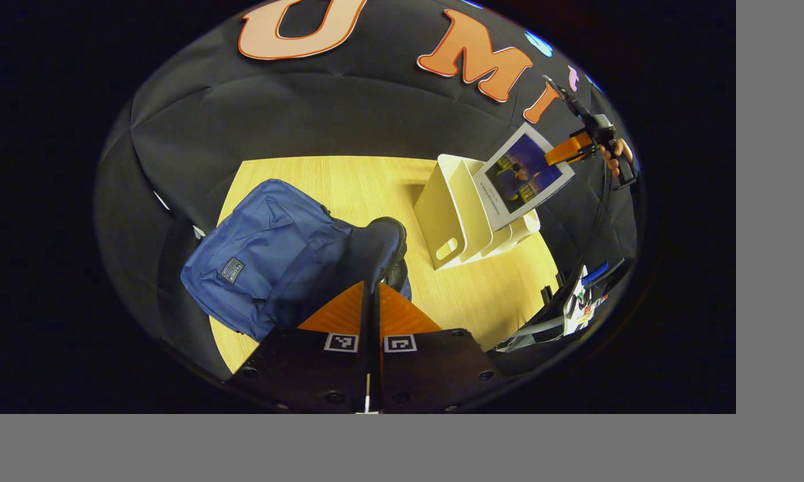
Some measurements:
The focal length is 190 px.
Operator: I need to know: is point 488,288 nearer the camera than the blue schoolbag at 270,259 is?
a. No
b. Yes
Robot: a
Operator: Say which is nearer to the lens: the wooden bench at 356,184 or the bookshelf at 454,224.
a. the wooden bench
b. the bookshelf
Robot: b
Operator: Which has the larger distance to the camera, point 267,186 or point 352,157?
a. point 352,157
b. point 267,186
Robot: a
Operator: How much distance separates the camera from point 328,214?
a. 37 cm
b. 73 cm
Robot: a
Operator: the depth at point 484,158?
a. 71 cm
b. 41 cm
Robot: a
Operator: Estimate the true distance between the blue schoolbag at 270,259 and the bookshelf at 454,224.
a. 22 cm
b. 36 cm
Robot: b
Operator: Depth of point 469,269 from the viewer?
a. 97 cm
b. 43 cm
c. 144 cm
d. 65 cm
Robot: b
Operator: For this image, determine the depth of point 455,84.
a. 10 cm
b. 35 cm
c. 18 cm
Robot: b
